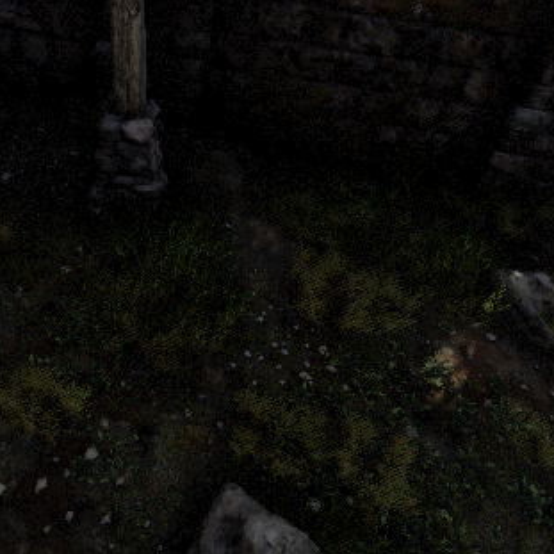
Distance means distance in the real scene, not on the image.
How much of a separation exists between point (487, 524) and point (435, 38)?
5300mm

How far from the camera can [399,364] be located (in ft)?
20.6

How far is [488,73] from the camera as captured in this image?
747 cm

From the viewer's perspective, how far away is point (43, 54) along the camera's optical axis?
6944mm

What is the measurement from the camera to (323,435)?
5.44 m

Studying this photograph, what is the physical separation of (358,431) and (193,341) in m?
1.69

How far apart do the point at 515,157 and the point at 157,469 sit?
6128 mm

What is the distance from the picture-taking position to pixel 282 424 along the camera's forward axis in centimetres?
538

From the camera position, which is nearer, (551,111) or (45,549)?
(45,549)

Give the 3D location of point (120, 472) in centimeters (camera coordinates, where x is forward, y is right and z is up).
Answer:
(465, -131, -158)

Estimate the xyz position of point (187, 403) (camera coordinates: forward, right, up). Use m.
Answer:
(5.19, -0.85, -1.12)

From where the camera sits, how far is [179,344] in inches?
216

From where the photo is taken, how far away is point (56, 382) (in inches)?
196

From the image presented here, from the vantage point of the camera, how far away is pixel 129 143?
5600 mm

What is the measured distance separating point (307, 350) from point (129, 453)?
2.01 m

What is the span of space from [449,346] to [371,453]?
6.14ft

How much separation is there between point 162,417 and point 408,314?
295 cm

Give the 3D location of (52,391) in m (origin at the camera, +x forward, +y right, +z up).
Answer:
(4.80, -1.97, -0.98)

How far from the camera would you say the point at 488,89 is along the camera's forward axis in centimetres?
763
